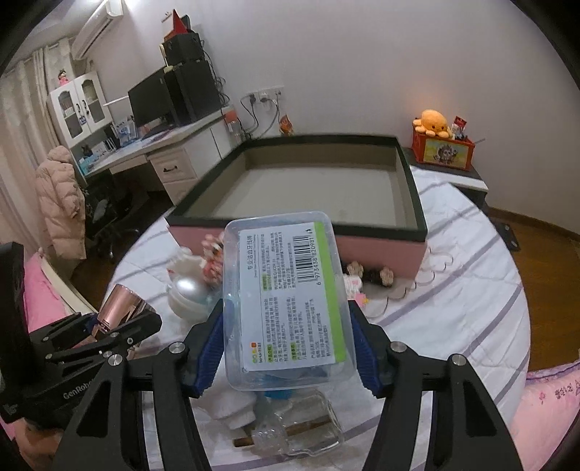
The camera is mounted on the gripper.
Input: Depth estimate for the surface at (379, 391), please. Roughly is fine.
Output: about 6 cm
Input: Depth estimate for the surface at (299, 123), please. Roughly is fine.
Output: about 120 cm
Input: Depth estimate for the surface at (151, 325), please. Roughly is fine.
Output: about 15 cm
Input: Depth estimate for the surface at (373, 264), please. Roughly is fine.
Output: about 19 cm
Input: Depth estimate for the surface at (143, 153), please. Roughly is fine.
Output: about 102 cm
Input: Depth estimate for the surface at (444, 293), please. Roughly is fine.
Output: about 17 cm
